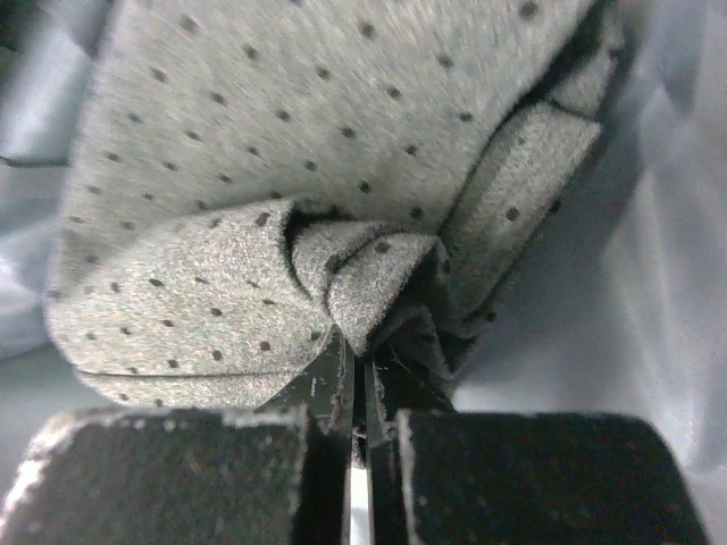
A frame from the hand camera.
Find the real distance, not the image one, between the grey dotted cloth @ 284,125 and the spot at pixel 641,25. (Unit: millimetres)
Around 111 millimetres.

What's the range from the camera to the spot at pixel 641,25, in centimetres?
Around 12.4 centimetres.

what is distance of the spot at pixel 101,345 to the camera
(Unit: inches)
Around 7.2 inches.

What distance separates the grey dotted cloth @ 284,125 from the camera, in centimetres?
Around 15.4 centimetres.

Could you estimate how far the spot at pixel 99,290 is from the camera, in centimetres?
Around 17.5 centimetres.

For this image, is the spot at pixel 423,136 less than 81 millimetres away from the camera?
No.

